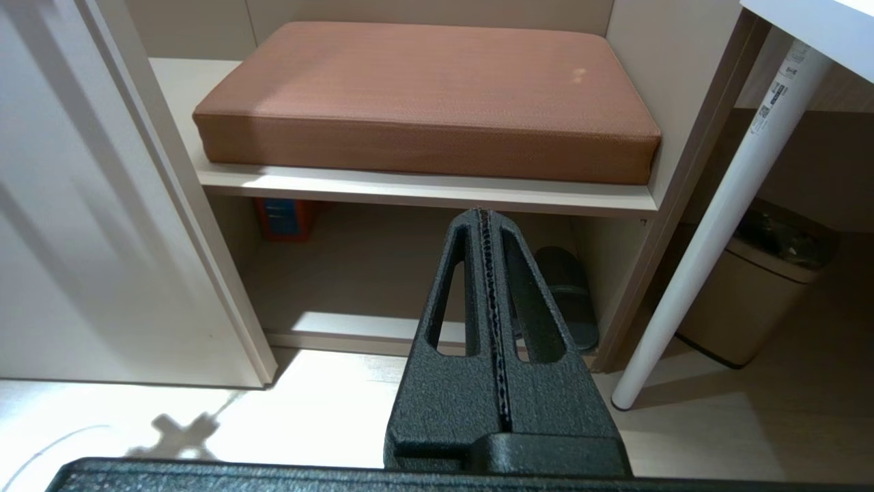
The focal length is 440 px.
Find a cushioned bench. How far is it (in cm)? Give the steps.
Pixel: (437, 88)
Edge pixels: (215, 87), (648, 111)
Size in the image = √((648 - 215)² + (111 - 87)²) = 434 px
Actual size ≈ 65.8 cm
Depth = focal length · actual size / size in the image = 440 · 65.8 / 434 = 66.7 cm
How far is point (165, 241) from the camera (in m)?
0.609
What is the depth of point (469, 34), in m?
0.872
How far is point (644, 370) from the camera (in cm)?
73.9
